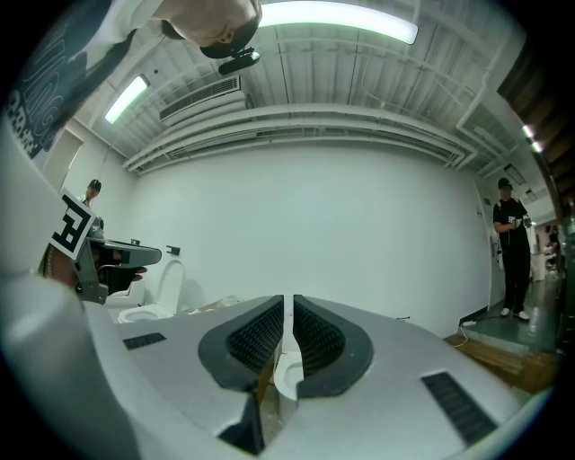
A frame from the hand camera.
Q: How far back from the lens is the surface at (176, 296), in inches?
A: 39.6 in or so.
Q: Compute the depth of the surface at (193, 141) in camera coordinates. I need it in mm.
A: Estimated at 1445 mm.
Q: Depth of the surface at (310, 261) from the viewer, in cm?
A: Roughly 118.7 cm from the viewpoint.
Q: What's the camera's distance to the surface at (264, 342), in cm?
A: Looks like 7.7 cm.
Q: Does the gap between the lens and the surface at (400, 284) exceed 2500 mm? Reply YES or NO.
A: NO.
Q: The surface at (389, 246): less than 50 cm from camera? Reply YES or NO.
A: NO.
